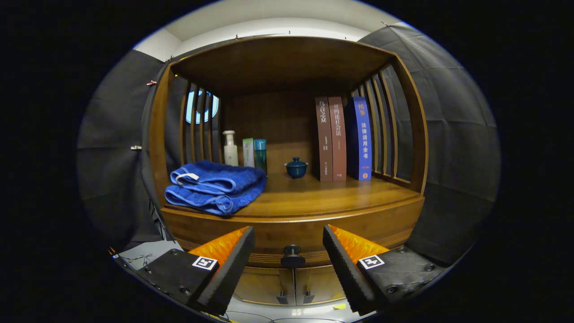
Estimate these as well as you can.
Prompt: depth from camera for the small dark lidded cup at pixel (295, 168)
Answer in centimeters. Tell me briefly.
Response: The camera is 43 cm from the small dark lidded cup at pixel (295, 168).

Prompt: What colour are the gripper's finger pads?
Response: They are orange and black.

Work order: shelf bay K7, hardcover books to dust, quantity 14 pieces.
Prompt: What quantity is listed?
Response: 14 pieces

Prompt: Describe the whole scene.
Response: A fisheye view shows an open brown wooden cabinet with slatted sides, surrounded by dark cloth. Folded blue fabric and some bottles sit on the left, a small lidded pot is in the middle, and thick books stand on the right. Two gripper fingers reach in from the bottom of the view.

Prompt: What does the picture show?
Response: It shows a wooden cabinet shelf holding towels, bottles, a small lidded pot and books, with a two-fingered gripper in front.

